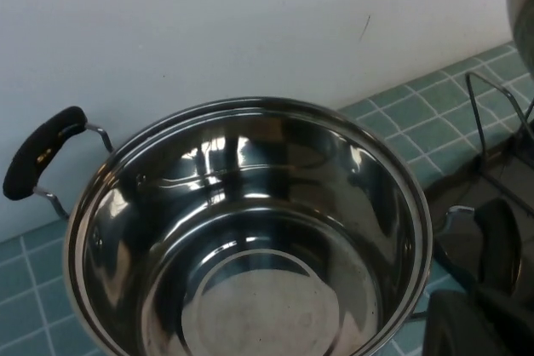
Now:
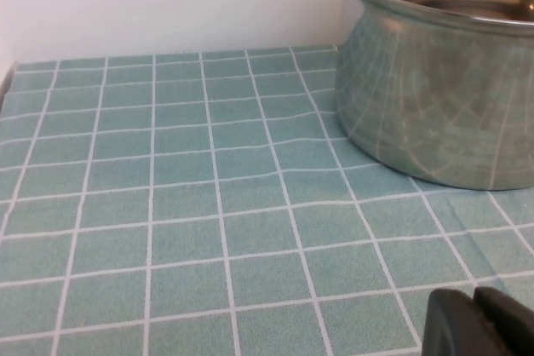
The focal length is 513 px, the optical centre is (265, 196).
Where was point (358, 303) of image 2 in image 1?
out of view
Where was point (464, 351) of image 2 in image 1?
on the gripper
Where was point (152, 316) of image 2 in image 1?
out of view
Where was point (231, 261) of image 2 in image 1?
out of view
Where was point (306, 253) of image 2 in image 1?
out of view
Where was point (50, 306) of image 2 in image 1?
out of view
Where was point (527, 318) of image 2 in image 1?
on the gripper
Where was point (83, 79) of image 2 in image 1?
out of view
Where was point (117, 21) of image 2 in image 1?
out of view
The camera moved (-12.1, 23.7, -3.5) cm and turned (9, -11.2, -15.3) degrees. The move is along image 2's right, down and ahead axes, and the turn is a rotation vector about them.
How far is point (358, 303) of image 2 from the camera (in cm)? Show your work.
Match in image 1: out of view, so can't triangulate
Depth ≈ 30.8 cm
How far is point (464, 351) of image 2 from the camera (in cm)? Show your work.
Match in image 1: it moves with the camera, so can't triangulate
Depth ≈ 8.4 cm
